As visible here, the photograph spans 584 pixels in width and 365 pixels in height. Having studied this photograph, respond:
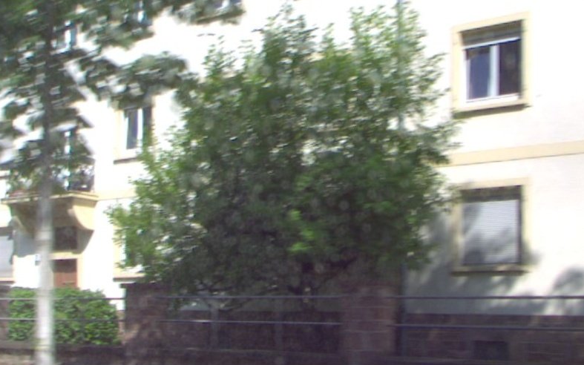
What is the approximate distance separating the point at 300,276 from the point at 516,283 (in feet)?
15.2

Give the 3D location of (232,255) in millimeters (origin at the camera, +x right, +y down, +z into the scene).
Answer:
(-1103, 1304, 13494)

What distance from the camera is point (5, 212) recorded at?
21.3 m

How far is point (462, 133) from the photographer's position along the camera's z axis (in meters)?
14.7

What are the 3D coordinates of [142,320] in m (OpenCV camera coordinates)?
(-2.22, 1.94, 10.51)

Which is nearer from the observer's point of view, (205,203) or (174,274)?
(205,203)

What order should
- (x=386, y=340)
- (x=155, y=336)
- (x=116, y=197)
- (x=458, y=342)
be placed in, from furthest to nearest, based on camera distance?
(x=116, y=197) → (x=458, y=342) → (x=155, y=336) → (x=386, y=340)

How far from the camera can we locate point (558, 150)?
1378cm

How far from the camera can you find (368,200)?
38.6 ft

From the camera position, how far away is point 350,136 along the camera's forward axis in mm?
13631

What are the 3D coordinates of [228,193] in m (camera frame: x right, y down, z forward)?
(-1.07, 0.18, 12.29)

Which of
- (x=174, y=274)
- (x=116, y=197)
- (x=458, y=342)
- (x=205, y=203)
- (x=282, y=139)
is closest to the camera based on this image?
(x=205, y=203)

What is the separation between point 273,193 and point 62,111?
5.56 m

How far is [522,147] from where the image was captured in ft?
46.3

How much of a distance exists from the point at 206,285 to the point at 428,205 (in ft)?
16.5

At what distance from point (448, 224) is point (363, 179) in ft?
10.7

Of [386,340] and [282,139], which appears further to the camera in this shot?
[282,139]

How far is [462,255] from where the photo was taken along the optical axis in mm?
14540

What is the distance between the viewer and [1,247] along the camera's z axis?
70.6 feet

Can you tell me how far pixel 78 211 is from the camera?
61.5 feet

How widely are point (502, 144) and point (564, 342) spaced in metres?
3.75

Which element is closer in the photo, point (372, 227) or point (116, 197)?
point (372, 227)

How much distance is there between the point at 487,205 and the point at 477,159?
0.88 meters
